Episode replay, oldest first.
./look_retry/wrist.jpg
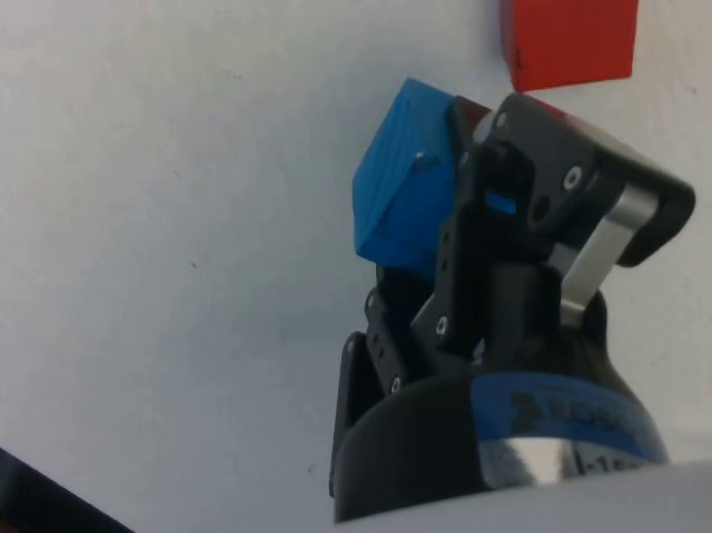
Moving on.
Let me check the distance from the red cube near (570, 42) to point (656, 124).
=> About 11 centimeters
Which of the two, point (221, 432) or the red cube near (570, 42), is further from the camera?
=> Point (221, 432)
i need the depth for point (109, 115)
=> About 36 centimeters
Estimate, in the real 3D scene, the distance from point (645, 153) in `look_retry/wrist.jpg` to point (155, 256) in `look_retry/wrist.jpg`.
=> About 30 centimeters
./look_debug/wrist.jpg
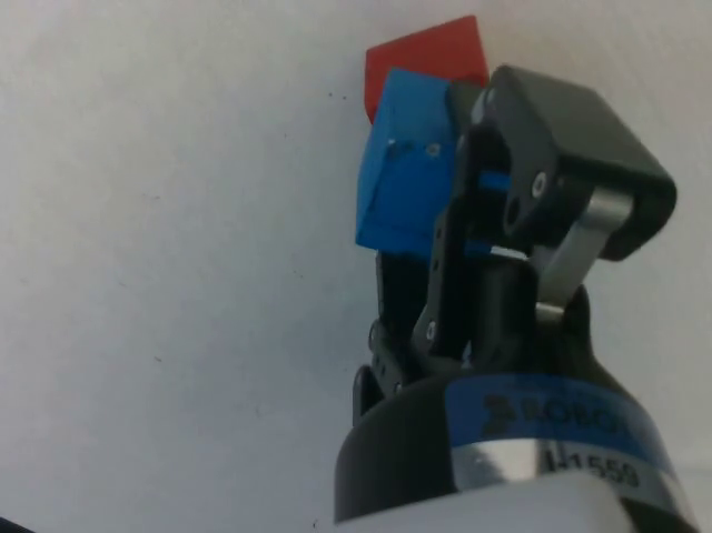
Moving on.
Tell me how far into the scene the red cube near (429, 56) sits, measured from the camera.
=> About 28 centimeters
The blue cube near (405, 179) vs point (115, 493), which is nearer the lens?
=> The blue cube near (405, 179)
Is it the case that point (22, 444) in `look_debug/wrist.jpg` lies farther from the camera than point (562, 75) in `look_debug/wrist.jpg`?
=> Yes
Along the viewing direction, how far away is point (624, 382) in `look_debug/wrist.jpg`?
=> About 46 centimeters
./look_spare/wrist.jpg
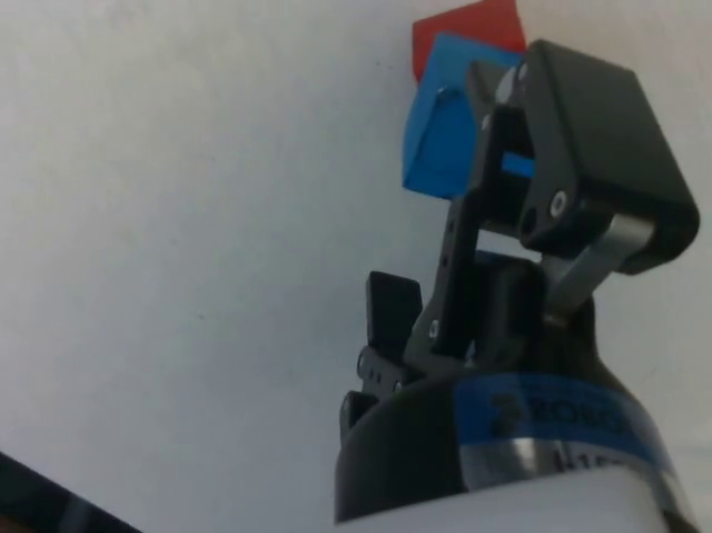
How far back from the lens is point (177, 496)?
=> About 66 centimeters
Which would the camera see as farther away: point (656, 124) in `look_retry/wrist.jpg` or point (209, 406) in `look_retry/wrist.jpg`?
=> Point (209, 406) in `look_retry/wrist.jpg`
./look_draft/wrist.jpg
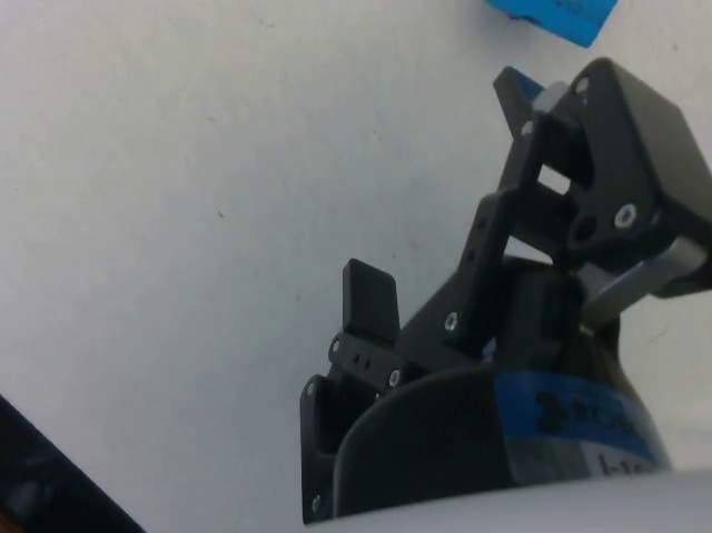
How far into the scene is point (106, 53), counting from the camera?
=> About 42 centimeters
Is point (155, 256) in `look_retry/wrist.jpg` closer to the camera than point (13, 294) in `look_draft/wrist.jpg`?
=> Yes
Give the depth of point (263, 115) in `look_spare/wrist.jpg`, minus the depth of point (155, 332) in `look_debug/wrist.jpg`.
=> -6 centimeters
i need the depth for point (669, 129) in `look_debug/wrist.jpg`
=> About 32 centimeters
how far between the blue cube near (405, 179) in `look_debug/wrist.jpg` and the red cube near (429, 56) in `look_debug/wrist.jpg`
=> About 8 centimeters
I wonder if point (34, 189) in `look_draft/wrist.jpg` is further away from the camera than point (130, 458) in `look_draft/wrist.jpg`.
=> No
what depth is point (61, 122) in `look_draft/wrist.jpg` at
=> About 45 centimeters
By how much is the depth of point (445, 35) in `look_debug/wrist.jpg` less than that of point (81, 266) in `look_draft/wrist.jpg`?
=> 23 centimeters
